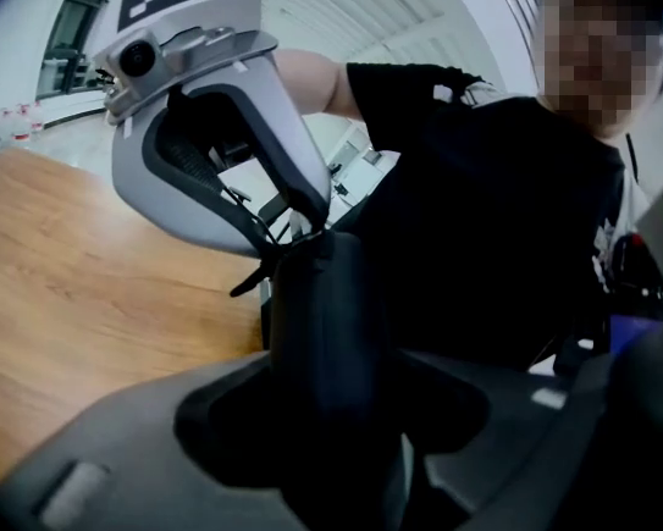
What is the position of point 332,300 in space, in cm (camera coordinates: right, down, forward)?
(0.1, 1.7, 8.7)

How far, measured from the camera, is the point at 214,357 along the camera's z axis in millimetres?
297

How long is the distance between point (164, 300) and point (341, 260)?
15.19 inches

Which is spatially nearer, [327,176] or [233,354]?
[327,176]

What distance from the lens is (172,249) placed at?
0.36 metres

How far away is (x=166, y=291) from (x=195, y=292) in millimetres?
65

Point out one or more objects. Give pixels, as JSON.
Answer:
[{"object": "glasses case", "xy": [320, 331]}]

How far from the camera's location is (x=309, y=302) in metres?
0.09

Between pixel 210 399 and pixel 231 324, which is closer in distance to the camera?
pixel 210 399

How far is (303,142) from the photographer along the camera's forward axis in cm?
6.8

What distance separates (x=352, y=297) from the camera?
0.09 meters

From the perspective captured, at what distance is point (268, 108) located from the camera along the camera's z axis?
6.5cm

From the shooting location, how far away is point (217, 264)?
1.468 ft

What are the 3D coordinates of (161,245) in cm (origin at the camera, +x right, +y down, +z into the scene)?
(-40.4, -4.5, 34.4)

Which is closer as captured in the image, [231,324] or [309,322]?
[309,322]

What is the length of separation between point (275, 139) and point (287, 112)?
18 millimetres

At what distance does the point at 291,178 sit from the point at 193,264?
0.46m

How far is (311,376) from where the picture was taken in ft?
0.23
